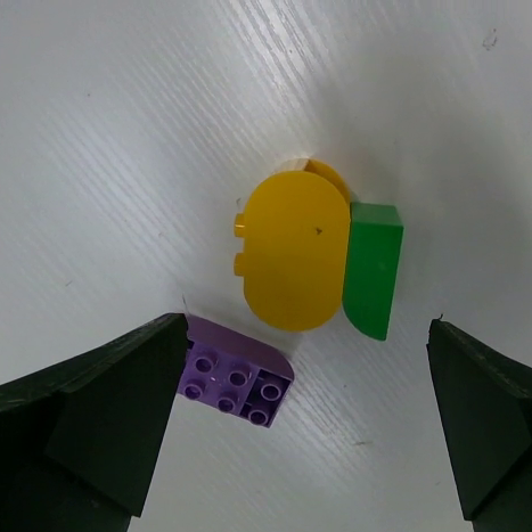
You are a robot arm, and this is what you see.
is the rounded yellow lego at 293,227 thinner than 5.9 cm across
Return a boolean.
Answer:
true
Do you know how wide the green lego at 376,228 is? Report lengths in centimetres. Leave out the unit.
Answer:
1.8
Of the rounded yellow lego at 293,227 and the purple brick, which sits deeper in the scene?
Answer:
purple brick
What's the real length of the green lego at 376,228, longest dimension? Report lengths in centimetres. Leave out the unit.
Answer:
5.2
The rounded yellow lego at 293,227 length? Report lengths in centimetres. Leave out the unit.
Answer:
6.3
